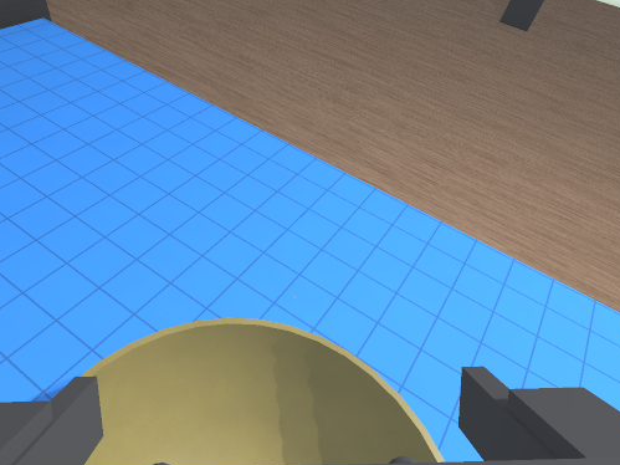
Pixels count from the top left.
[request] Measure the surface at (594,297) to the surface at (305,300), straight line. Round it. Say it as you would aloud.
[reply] Four feet
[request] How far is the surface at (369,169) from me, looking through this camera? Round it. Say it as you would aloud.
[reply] Five feet
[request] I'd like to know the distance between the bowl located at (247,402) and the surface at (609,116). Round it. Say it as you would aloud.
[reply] Eight feet
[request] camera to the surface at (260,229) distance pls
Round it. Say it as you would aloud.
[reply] One foot
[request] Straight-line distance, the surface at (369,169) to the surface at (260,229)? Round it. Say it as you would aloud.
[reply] Four feet
